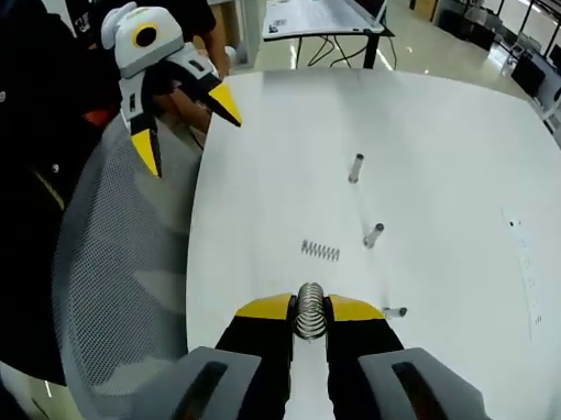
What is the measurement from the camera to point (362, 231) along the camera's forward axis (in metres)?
0.318

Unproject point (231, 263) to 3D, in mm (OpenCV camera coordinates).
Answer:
(-69, 74, 315)

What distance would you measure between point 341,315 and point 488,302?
1.153 ft

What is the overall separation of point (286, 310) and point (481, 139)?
1.935 feet

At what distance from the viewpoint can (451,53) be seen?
6.951ft

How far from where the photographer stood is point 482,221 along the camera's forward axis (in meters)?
0.298

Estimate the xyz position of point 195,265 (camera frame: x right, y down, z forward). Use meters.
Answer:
(-0.125, 0.081, 0.318)

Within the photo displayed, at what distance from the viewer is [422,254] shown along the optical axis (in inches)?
11.46

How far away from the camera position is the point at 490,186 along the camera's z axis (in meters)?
0.326

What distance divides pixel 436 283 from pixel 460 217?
130 mm

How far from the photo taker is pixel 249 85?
50.4 cm

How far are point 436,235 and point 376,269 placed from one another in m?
0.116

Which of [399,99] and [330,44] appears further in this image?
[330,44]

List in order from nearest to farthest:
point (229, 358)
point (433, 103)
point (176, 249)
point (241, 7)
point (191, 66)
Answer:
1. point (229, 358)
2. point (191, 66)
3. point (176, 249)
4. point (433, 103)
5. point (241, 7)

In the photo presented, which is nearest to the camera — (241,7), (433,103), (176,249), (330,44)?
(176,249)

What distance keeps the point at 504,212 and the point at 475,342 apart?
0.260 metres

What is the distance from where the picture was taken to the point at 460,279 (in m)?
0.264

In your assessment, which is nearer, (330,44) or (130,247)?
(130,247)

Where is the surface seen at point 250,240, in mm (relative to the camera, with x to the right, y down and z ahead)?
(-43, 43, 327)

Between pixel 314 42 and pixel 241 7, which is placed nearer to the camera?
pixel 241 7

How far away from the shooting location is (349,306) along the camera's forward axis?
9.5 centimetres

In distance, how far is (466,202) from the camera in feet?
1.042

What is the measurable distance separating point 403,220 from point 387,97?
31.6cm
